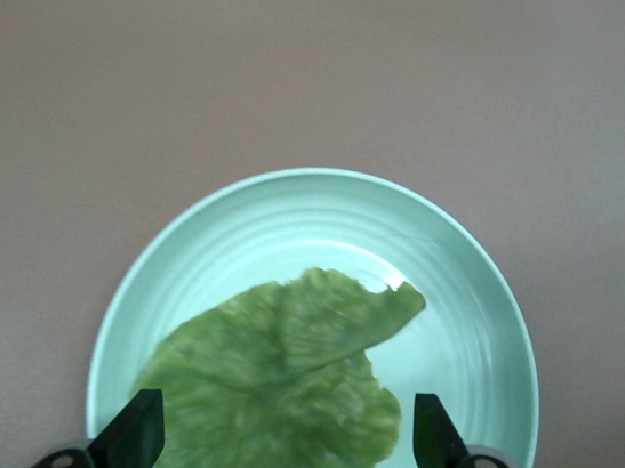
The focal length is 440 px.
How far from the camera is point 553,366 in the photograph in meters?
0.25

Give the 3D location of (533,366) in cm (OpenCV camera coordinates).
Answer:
(10.9, 6.6, 21.4)

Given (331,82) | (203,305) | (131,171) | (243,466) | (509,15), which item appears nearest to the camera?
(243,466)

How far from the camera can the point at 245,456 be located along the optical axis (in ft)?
0.61

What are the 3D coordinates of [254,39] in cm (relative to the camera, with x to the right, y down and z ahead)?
(-3.5, -11.7, 26.9)

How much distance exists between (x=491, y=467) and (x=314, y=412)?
0.10 metres

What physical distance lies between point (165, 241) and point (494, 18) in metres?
0.28

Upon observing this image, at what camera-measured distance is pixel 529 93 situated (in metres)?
0.30

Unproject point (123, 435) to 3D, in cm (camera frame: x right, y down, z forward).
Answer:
(-5.3, 5.7, 12.3)

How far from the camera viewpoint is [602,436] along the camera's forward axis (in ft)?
0.80

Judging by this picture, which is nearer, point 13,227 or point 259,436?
point 259,436

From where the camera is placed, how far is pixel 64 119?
23.2 cm

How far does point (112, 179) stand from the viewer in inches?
8.97

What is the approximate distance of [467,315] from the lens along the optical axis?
0.733ft

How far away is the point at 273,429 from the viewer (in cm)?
19.0

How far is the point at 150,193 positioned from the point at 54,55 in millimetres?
94

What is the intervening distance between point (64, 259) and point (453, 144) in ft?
0.75

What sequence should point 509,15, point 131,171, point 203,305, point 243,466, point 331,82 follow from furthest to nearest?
point 509,15
point 331,82
point 131,171
point 203,305
point 243,466

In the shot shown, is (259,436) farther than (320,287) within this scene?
No

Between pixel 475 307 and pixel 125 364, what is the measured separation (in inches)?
6.58

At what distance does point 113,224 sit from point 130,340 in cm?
6.6

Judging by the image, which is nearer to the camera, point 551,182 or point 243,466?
point 243,466

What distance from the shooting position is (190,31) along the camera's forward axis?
26.1 centimetres
